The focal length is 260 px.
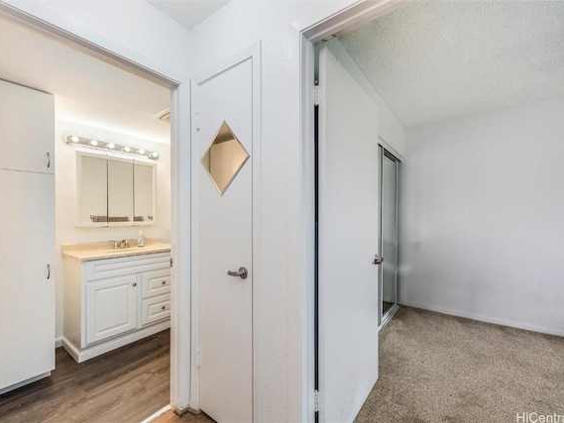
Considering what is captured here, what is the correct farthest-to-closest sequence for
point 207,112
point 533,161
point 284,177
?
point 533,161
point 207,112
point 284,177

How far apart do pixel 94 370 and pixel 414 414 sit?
238 cm

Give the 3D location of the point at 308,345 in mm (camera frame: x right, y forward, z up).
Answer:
(121, 1190, -608)

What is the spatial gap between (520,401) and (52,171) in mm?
3725

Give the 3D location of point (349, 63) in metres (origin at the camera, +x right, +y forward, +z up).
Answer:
(0.49, 1.92, 1.08)

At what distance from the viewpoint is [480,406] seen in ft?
5.55

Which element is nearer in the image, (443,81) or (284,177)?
(284,177)

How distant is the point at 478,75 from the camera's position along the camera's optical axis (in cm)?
227

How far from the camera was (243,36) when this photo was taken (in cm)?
141

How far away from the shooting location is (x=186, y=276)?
1.63 metres

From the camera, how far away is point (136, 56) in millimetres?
1397

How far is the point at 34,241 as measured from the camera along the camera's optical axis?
1936mm

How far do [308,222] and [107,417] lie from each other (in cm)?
175

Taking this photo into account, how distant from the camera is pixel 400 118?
10.7 feet

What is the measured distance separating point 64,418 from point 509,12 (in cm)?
364

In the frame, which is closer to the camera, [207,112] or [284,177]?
[284,177]

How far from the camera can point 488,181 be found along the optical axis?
3074 millimetres

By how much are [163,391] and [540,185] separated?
158 inches

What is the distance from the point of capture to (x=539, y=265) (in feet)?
9.17

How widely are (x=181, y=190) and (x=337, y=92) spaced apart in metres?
1.06

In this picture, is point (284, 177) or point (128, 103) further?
point (128, 103)

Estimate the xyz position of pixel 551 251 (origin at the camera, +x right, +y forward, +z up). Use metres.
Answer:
(2.80, 2.74, -0.41)

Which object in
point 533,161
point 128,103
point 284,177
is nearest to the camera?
point 284,177
